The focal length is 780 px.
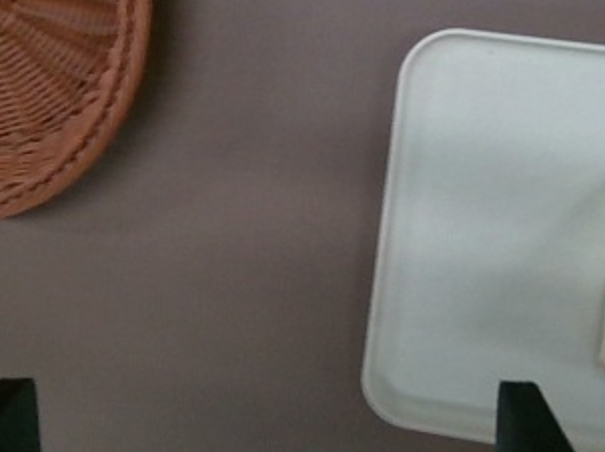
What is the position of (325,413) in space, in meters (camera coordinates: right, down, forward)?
(0.017, 0.129, 0.557)

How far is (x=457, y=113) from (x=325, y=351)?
187 mm

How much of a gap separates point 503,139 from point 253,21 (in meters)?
0.173

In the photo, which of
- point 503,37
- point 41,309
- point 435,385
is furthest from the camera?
point 41,309

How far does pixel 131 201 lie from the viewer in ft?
1.766

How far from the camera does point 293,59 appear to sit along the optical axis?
19.08 inches

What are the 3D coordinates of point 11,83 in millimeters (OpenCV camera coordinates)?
(-193, -96, 515)

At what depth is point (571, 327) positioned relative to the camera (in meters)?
0.500

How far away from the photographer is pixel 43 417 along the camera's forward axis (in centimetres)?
60.7

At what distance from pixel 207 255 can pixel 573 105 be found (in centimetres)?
25.9

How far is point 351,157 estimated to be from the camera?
49.7 centimetres

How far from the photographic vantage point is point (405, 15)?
462 mm

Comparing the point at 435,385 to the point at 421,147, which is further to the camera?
the point at 435,385

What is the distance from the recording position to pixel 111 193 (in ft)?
1.769

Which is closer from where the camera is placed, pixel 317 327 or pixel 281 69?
pixel 281 69

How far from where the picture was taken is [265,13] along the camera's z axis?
0.479m

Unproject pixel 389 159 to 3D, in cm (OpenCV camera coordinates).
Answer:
(5.6, -4.3, 49.1)

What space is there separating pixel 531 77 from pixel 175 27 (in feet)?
0.743

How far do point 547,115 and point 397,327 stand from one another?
0.170m

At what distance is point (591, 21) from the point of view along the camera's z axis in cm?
44.1

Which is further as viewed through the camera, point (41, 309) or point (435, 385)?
point (41, 309)

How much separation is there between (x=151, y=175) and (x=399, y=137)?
0.559 ft

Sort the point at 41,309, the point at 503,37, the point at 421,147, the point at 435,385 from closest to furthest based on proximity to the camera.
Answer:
the point at 503,37, the point at 421,147, the point at 435,385, the point at 41,309
